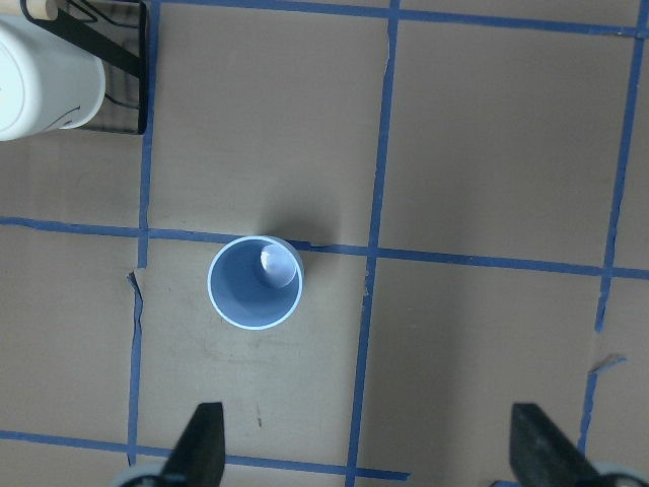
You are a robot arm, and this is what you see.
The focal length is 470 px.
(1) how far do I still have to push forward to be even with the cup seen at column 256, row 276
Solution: Roughly 12.8 in.
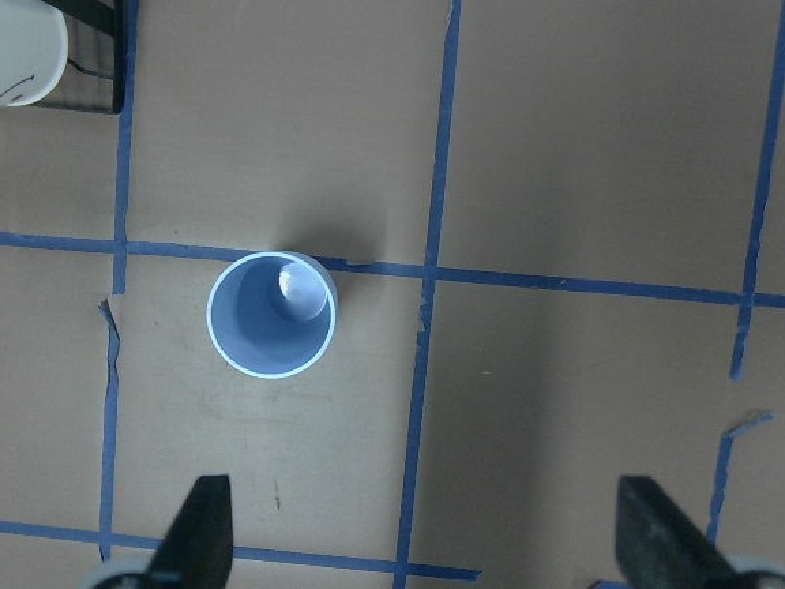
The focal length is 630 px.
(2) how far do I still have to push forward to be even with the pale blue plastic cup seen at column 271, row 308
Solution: Roughly 12.7 in.
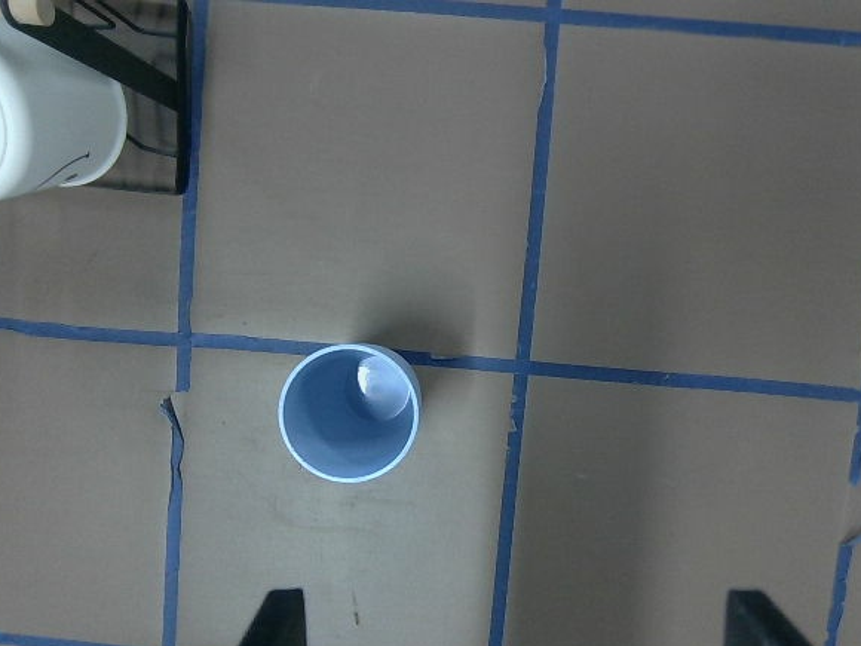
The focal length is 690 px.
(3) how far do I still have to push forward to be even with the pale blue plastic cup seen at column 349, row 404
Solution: Roughly 12.7 in.
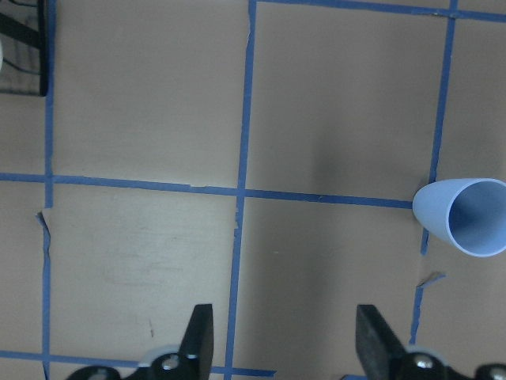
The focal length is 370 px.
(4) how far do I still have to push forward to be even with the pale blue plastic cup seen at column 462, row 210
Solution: Roughly 11.8 in.
